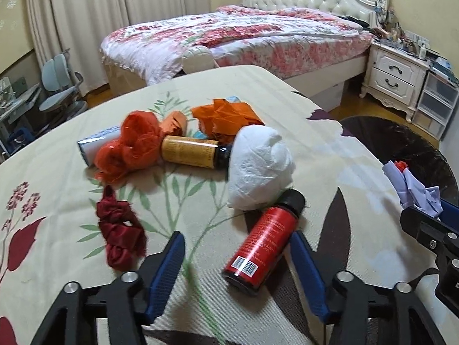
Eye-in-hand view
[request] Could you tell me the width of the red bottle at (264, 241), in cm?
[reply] Maybe 2.2 centimeters.
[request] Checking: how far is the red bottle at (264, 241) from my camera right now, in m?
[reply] 0.113 meters from the camera.
